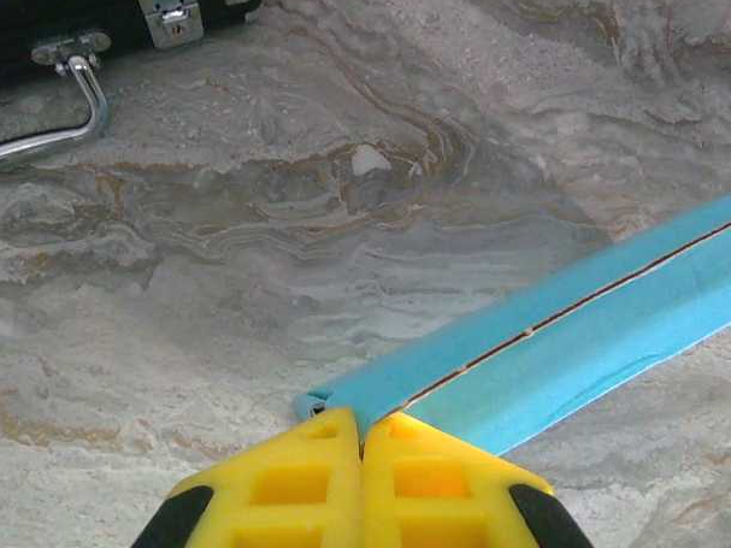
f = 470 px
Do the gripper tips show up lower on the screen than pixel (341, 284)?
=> yes
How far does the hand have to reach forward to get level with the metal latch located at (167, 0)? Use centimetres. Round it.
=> 19 cm
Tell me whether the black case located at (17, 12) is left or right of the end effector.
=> left
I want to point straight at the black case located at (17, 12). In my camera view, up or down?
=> up
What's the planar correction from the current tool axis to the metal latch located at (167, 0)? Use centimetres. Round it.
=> 9 cm left; 9 cm up
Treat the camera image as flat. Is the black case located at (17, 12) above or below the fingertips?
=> above
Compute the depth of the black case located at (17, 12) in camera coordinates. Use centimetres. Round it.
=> 20 cm
